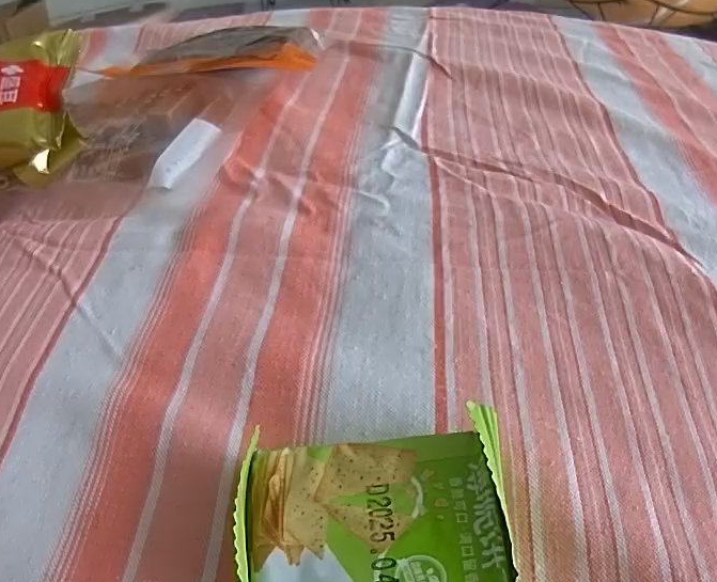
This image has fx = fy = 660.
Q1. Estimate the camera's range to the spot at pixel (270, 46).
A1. Approximately 29.0 cm.

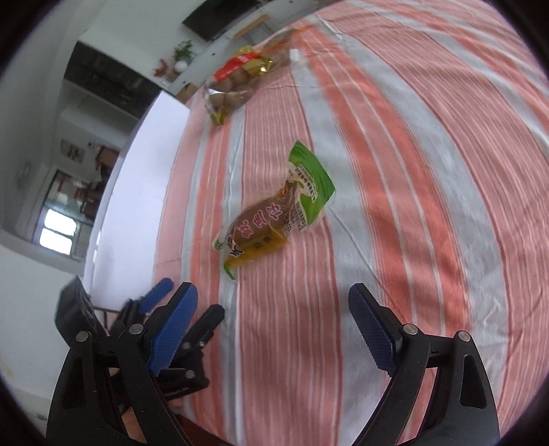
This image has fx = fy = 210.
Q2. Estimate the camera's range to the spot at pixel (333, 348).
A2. Approximately 11.0 cm.

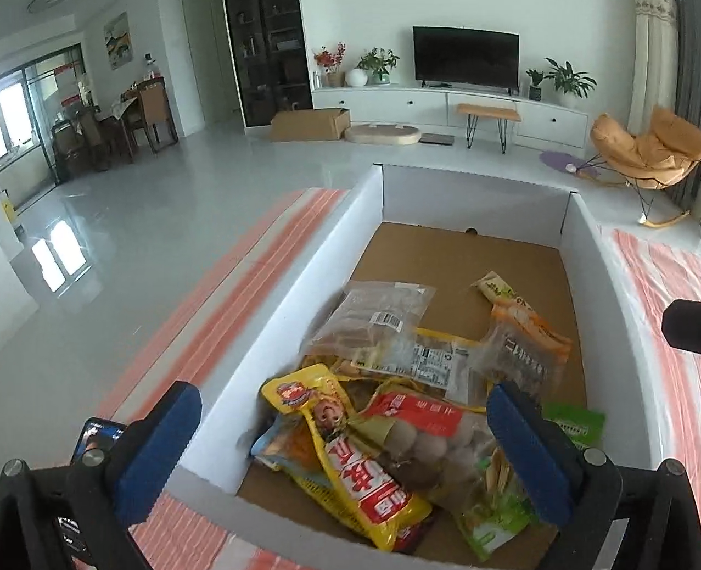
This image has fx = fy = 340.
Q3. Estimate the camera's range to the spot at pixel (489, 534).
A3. Approximately 17.9 cm.

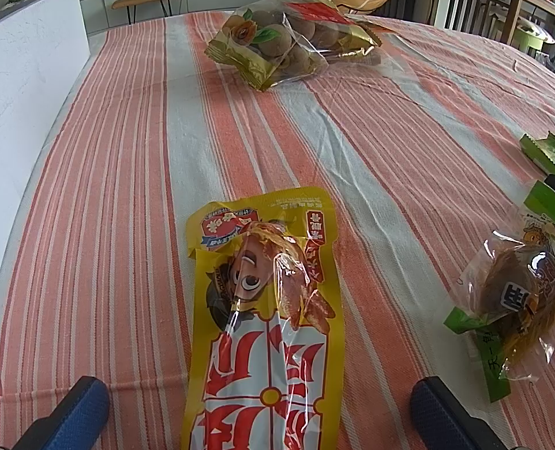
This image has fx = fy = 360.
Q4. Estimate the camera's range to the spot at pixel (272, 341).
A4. Approximately 9.7 cm.

